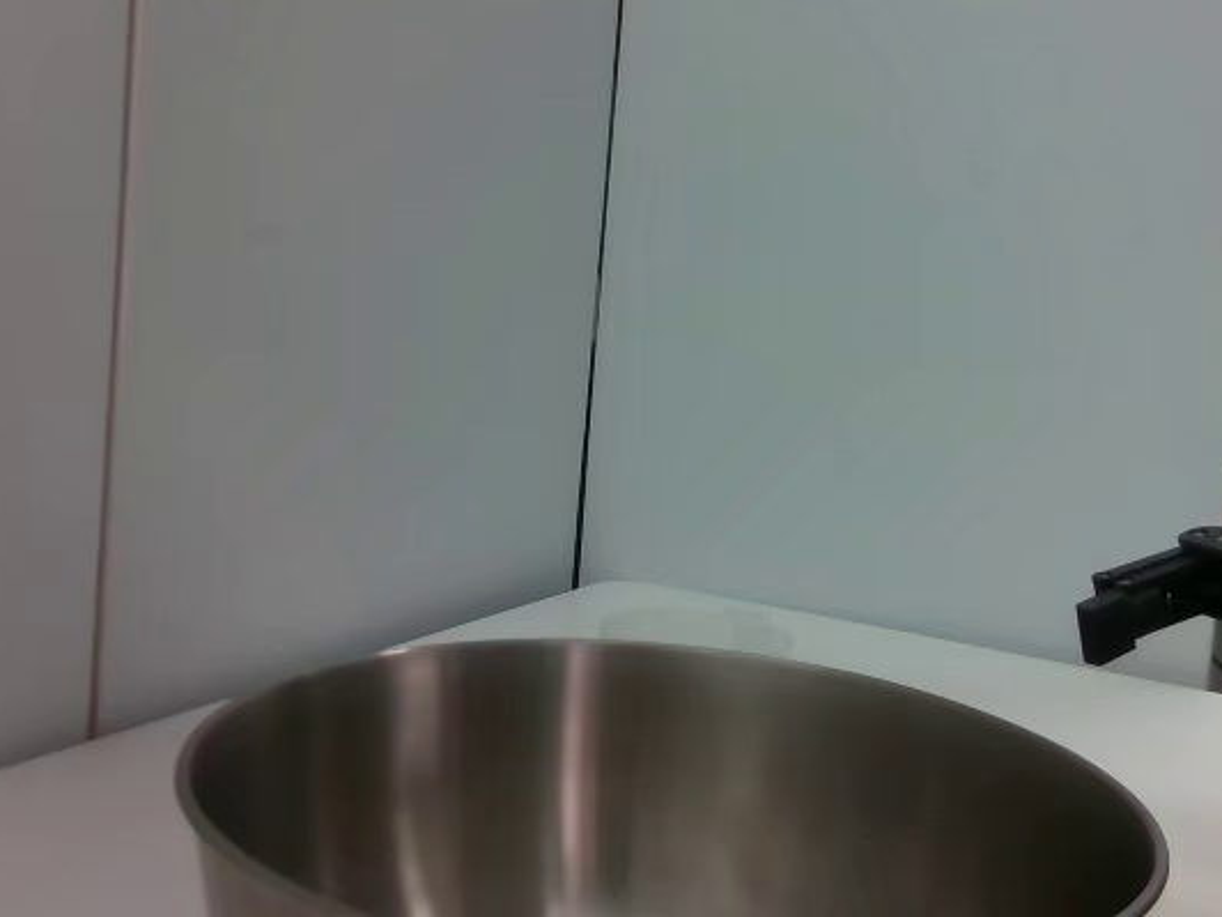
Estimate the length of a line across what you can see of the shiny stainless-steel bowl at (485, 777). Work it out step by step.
Actual size ≈ 21.7 cm
Opposite edges: (180, 779), (1110, 779)
Size in pixels = 1110 − 180 = 930 px
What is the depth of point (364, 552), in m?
0.723
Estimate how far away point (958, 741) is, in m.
0.387
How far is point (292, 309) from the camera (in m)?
0.651
